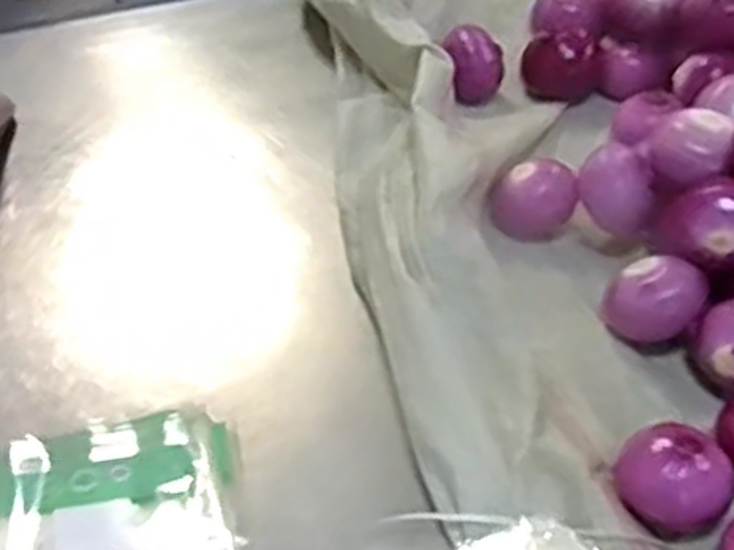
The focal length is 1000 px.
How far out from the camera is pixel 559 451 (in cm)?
81.5

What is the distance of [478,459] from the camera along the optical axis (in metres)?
0.797

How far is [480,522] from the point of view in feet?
2.518

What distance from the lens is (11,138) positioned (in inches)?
43.66

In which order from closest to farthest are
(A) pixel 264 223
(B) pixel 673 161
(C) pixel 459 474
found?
(C) pixel 459 474, (B) pixel 673 161, (A) pixel 264 223

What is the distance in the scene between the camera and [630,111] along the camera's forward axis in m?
1.107

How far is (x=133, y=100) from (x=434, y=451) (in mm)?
633

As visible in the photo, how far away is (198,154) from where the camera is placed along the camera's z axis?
1150 mm

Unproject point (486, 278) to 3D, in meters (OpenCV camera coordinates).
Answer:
(0.104, 0.003, 0.918)

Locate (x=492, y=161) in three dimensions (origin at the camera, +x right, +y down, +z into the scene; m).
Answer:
(0.122, -0.113, 1.019)

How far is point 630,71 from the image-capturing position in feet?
3.821

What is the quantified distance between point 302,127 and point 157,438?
49.2 centimetres

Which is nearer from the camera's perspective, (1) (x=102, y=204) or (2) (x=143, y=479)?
(2) (x=143, y=479)

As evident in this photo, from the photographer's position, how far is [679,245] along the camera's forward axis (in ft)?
3.072

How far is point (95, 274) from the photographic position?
3.209 ft

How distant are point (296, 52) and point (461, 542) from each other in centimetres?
74.7

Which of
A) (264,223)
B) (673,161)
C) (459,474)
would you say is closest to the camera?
(459,474)

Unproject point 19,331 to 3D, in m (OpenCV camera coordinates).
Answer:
(-0.332, 0.054, 0.924)

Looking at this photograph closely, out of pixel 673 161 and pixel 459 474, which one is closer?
pixel 459 474

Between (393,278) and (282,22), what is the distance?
0.579 m

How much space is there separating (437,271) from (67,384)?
0.348m

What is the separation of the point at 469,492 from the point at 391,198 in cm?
29.7

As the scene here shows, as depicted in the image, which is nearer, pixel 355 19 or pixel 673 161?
pixel 673 161
